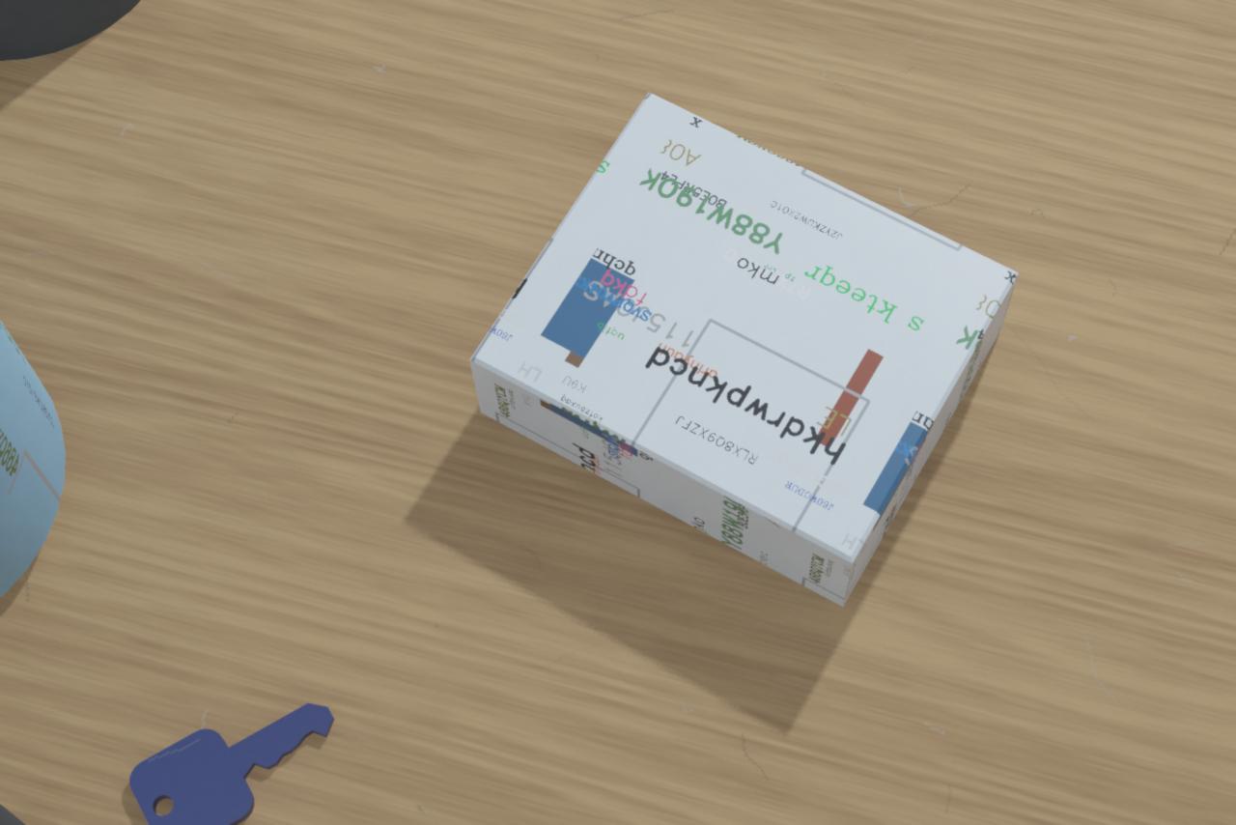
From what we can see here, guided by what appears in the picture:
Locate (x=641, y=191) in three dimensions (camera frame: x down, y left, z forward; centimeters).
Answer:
(-4.5, -0.5, 44.5)

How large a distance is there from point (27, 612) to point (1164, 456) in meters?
0.23

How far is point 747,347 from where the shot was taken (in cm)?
43.0

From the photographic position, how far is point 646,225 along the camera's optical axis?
17.39 inches

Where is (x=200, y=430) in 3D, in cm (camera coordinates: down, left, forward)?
(0.4, 8.7, 45.7)

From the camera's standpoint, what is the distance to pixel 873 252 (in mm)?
438

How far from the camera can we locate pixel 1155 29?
0.49m

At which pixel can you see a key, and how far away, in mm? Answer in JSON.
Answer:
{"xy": [219, 770], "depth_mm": 425}

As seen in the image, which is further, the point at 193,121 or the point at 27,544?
the point at 193,121

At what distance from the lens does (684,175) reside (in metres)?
0.45

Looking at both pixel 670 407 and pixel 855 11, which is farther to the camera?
pixel 855 11

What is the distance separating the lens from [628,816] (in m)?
0.42

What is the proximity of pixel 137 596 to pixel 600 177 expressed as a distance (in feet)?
0.41

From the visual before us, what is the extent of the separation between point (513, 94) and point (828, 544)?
136 millimetres

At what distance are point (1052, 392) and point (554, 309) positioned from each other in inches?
4.17

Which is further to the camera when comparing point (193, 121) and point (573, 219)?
point (193, 121)

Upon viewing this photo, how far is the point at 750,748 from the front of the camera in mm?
427

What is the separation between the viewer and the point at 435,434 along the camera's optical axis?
45.5 cm
